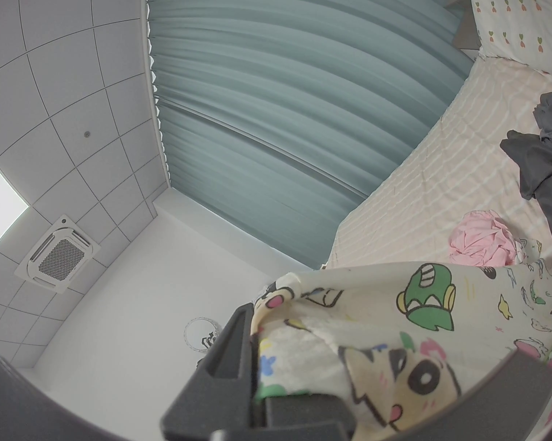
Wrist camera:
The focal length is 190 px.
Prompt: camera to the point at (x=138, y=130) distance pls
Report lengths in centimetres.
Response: 177.2cm

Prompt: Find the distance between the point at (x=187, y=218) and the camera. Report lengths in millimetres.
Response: 2850mm

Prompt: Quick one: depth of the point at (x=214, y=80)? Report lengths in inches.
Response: 52.7in

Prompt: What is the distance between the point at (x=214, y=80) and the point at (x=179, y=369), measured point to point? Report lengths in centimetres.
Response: 349.7cm

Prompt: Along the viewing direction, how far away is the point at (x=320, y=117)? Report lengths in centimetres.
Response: 129.3cm

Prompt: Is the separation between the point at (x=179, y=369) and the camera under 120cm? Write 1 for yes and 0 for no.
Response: 0

